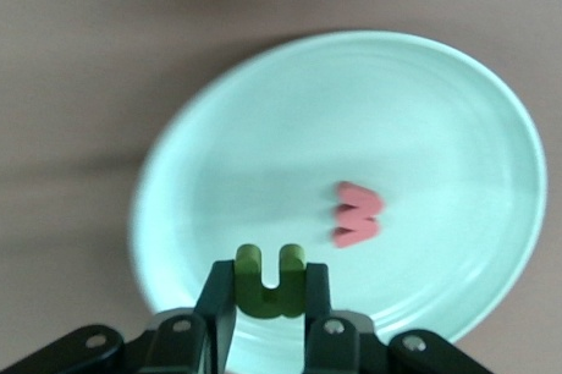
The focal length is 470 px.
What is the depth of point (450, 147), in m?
0.237
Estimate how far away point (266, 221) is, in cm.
23.8
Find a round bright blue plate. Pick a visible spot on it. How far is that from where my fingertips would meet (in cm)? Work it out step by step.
Where the fingertips would meet: pixel (272, 291), depth ≈ 16.4 cm
Round bright blue plate: pixel (394, 114), depth ≈ 22.7 cm
Forward = object depth - fingertip depth = 22.7 - 16.4 = 6.3 cm
Right of the fingertips ≈ 5.4 cm
Down from the fingertips ≈ -6.2 cm
Straight-line distance = √(forward² + right² + down²) = √(6.3² + 5.4² + (-6.2)²) = 10.4 cm
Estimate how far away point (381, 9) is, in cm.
21.3
